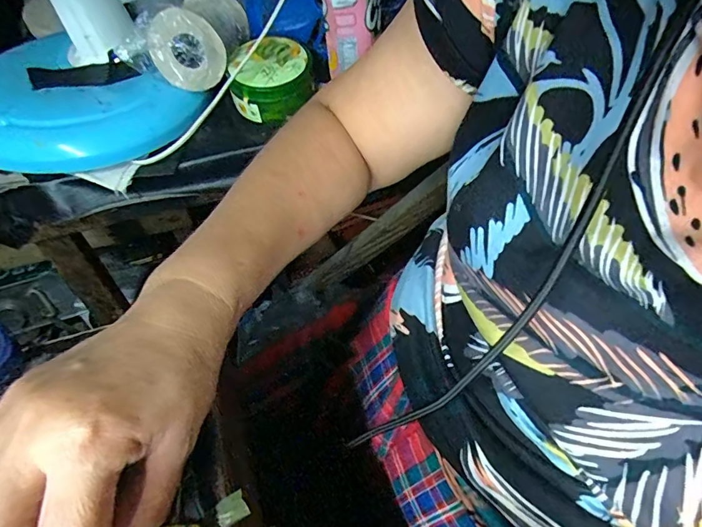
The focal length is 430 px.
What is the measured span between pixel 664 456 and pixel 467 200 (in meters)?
0.146

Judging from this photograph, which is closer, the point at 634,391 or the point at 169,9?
the point at 634,391

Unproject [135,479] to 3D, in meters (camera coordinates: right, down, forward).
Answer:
(-0.087, 0.087, 0.176)

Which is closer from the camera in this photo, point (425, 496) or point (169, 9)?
point (425, 496)

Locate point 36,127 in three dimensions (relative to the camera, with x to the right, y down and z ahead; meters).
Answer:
(-0.343, -0.149, 0.474)

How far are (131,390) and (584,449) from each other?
19.6 centimetres

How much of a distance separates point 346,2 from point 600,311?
396mm

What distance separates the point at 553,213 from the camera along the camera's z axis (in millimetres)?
204

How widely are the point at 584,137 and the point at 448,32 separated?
9.7 centimetres

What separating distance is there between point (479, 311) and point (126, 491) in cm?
19.0

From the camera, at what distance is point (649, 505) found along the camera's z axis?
17.6 centimetres

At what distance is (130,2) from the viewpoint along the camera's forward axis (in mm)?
538

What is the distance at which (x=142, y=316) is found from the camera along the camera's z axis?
0.204 metres

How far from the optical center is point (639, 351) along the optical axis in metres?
0.182

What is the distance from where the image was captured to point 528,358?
0.222 meters

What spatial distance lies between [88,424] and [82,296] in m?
0.588

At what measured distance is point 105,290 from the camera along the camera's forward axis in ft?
2.202

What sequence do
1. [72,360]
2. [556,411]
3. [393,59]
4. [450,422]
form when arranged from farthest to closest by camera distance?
1. [393,59]
2. [450,422]
3. [556,411]
4. [72,360]

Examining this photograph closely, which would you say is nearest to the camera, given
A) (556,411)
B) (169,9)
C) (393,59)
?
(556,411)

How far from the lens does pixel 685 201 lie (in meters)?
0.168

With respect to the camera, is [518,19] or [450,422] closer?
[518,19]

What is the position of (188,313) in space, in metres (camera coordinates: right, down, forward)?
(-0.076, 0.023, 0.205)

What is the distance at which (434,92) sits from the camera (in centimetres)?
26.9
